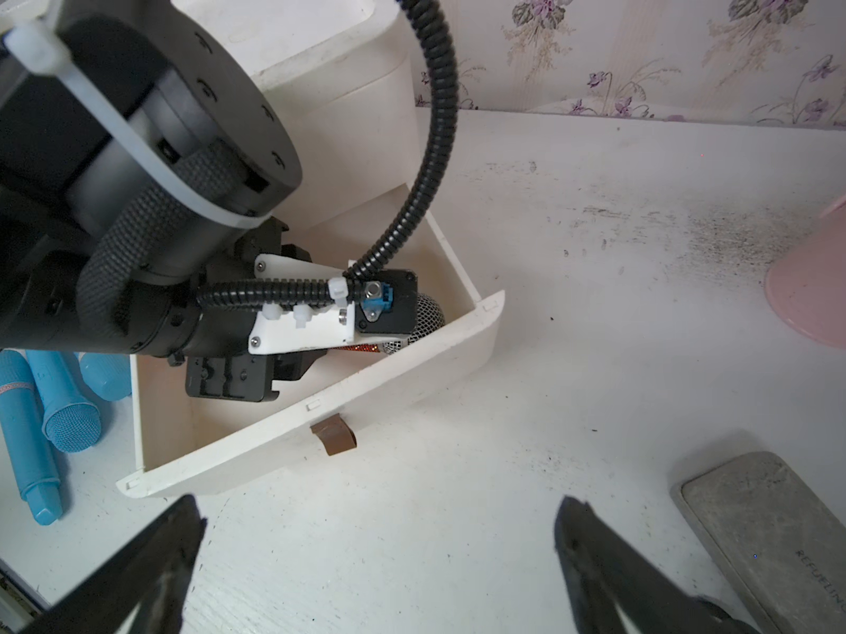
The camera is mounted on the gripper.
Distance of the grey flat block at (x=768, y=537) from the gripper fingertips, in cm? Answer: about 30.2cm
